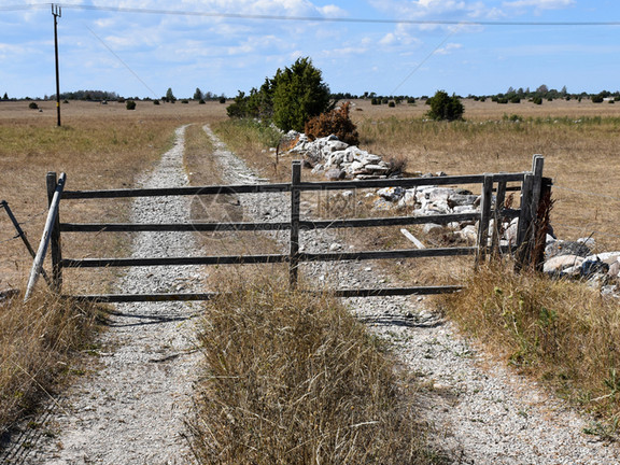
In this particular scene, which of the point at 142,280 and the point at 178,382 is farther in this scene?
the point at 142,280

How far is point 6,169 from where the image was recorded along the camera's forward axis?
22.2m

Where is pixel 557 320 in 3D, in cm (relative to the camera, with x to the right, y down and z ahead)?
(233, 83, 587)

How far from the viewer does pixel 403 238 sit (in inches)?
425

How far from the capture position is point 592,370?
512cm

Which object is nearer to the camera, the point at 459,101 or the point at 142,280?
the point at 142,280

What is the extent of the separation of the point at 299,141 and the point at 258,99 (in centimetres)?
1566

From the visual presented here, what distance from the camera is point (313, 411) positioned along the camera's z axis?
3647 mm

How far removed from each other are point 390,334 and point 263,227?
1916 mm

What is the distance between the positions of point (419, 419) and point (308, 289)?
2.08 meters

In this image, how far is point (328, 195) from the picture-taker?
50.9ft

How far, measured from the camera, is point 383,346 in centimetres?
620

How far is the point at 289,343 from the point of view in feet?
15.7

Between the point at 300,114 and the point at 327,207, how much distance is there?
16668mm

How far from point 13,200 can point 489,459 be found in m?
14.6

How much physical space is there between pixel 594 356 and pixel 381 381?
71.5 inches

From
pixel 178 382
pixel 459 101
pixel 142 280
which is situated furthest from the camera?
pixel 459 101

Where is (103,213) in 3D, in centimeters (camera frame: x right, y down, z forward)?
(-494, -45, 1406)

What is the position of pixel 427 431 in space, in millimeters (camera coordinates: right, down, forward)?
(847, 1435, 4446)

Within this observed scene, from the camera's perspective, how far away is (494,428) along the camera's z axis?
4.79m

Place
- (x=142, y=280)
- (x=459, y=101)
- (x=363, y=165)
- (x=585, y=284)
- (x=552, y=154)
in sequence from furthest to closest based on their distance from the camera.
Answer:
(x=459, y=101), (x=552, y=154), (x=363, y=165), (x=142, y=280), (x=585, y=284)

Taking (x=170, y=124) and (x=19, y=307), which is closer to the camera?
(x=19, y=307)

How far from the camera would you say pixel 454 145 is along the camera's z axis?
95.7 ft
